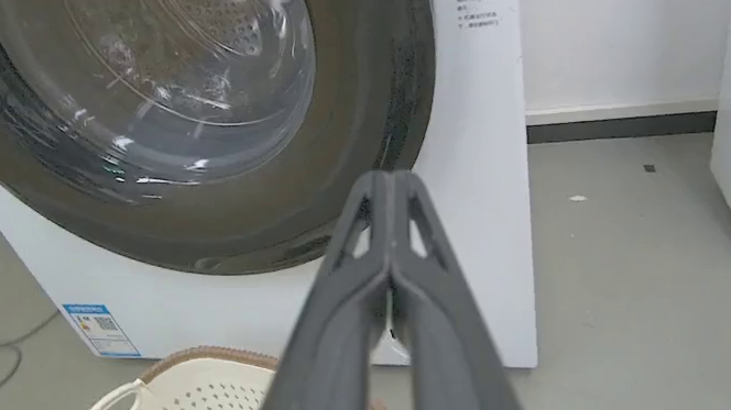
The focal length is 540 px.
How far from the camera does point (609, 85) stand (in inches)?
36.48

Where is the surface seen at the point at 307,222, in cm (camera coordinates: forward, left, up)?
(49.4, 5.2, -1.4)

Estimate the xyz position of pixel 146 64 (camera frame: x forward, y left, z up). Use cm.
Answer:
(52.2, 21.3, 13.9)

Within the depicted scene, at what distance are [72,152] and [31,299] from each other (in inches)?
23.61

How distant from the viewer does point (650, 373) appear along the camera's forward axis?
0.637 meters

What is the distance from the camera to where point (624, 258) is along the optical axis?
77.8 centimetres

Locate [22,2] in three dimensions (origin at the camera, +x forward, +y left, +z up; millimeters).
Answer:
(480, 312, 184)

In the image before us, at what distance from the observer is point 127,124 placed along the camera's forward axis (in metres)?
0.561

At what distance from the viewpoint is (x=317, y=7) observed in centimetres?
38.0

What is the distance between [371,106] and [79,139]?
1.056 feet

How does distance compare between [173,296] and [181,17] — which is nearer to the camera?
[181,17]

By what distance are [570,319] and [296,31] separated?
51.4cm

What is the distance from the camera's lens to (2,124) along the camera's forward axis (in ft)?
1.689

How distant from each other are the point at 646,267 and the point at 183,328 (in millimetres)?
632

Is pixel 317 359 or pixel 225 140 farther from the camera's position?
pixel 225 140

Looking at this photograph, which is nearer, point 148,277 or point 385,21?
point 385,21

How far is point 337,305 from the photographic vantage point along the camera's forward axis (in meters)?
0.080

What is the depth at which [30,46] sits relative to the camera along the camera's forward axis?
50.7 cm

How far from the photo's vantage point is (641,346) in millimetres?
666

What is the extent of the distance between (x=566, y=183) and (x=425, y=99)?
0.627m

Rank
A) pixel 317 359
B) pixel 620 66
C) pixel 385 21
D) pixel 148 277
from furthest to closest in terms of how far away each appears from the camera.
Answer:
pixel 620 66
pixel 148 277
pixel 385 21
pixel 317 359

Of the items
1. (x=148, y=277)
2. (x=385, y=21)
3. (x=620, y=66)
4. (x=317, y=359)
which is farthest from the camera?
(x=620, y=66)

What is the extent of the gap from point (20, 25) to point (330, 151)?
31.9 cm
